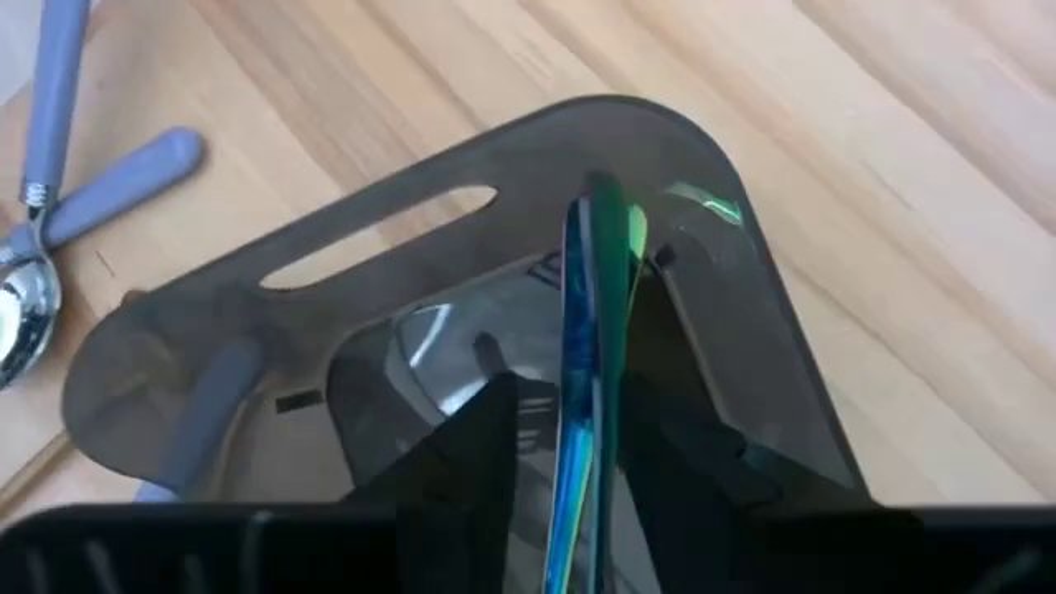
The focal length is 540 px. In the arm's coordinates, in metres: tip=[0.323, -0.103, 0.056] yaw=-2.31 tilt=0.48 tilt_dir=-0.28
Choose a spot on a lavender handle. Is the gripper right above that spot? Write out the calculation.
Lavender handle: at (50, 104)
Where the gripper would land: (602, 371)
Error right in the picture: about -0.196 m
Error up in the picture: about 0.095 m
Picture right, in the arm's axes = (cos(yaw), sin(yaw)) = (cos(-2.31), sin(-2.31)) = (-0.674, -0.739)
Picture up, in the arm's axes = (-sin(yaw), cos(yaw)) = (0.739, -0.674)
Move = error right * picture right + error up * picture up = -0.196 * (-0.674, -0.739) + 0.095 * (0.739, -0.674) = (0.202, 0.081) m
Goal = tip + move = (0.323, -0.103) + (0.202, 0.081) = (0.525, -0.022) m
Length of the move = sqrt(0.202^2 + 0.081^2) = 0.218 m
Lined up (within 0.02 m)? 0.218 >= 0.02, so no
